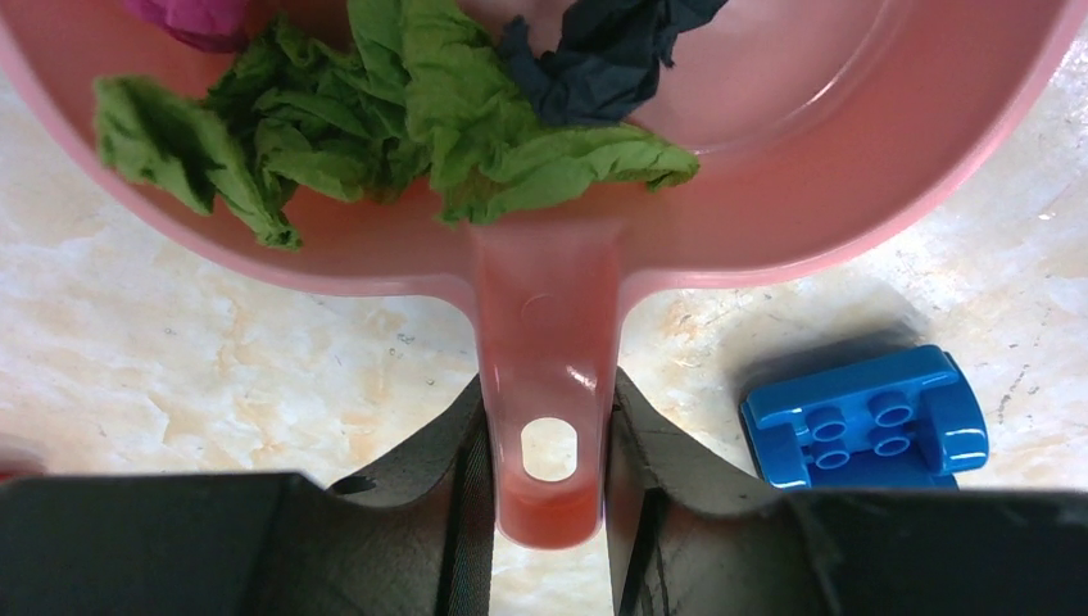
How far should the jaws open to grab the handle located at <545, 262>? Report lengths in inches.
approximately 1.0 inches
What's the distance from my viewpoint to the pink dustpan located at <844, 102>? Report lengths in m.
approximately 0.103 meters
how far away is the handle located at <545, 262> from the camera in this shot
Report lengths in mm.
approximately 100 millimeters
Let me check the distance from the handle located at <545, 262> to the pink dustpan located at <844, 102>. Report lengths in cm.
approximately 6.4 centimeters
